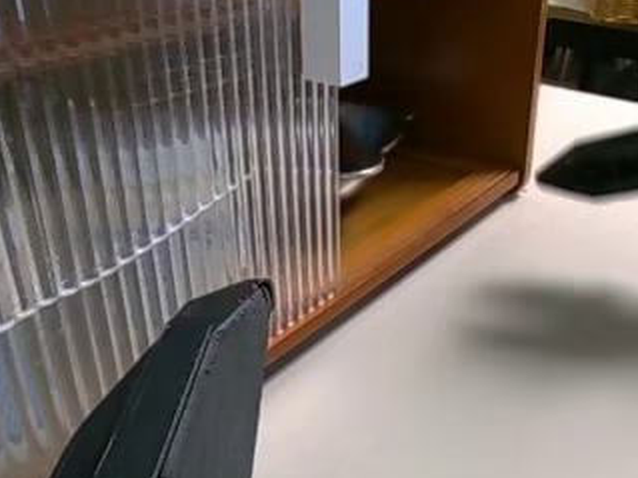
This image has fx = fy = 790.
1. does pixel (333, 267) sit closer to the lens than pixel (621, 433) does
no
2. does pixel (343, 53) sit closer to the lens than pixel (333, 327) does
yes
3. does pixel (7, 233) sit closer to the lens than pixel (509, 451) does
yes
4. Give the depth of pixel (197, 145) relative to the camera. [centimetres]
30.5 centimetres
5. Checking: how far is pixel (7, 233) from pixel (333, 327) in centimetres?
19.3 centimetres
